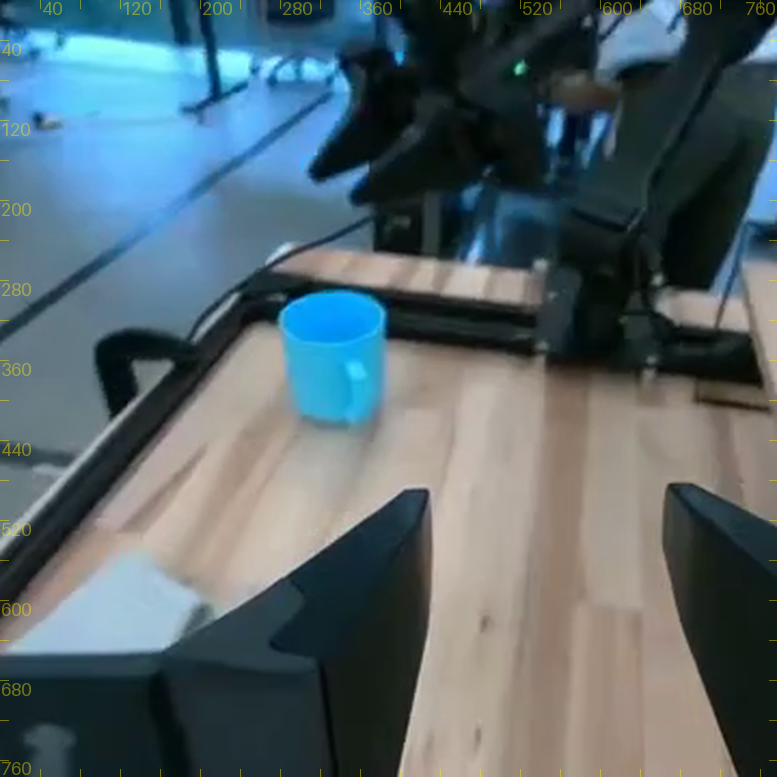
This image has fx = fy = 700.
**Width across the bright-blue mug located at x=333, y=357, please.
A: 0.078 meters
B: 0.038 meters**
A

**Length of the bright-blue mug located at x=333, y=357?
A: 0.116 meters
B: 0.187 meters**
A

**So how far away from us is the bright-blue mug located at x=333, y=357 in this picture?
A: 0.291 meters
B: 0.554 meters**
B

